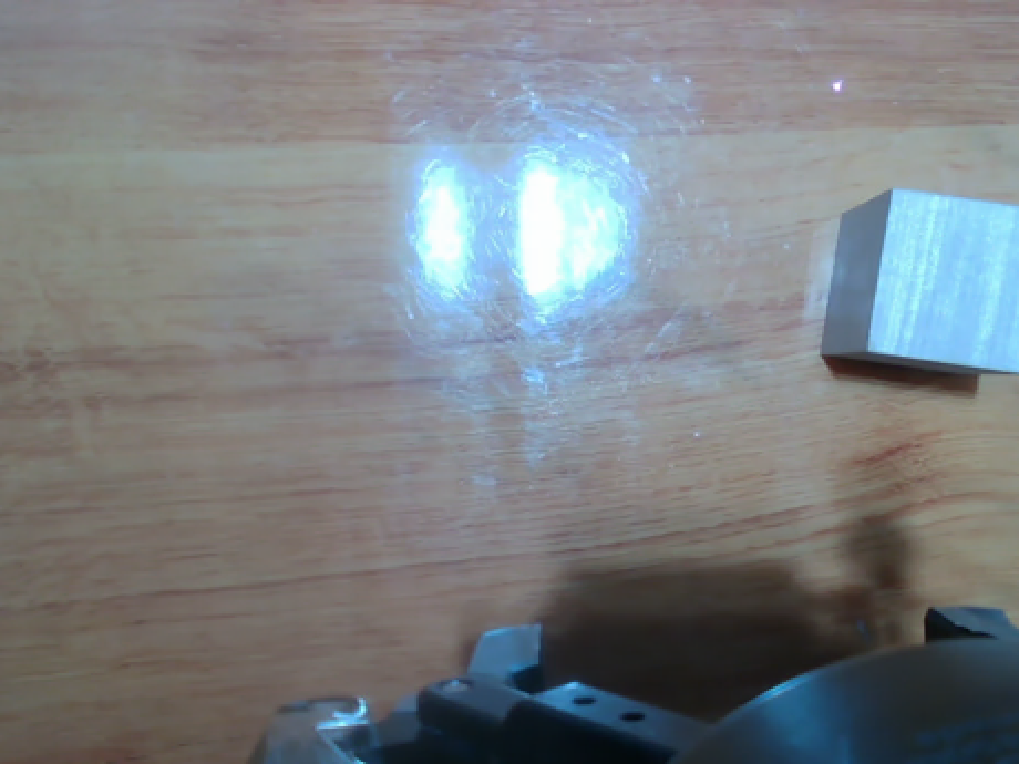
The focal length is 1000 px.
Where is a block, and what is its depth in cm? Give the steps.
Position in the image: (940, 255)
Endpoints: (923, 369), (948, 198)
Span in pixels = √((948 − 923)² + (369 − 198)²) = 173 px
Real span ≈ 6.3 cm
Distance from the camera = focal length × real span / span in pixels = 1000 × 6.3 / 173 = 36.4 cm
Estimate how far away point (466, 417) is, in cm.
42.7
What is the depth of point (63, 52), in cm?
42.3
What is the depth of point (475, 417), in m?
0.43
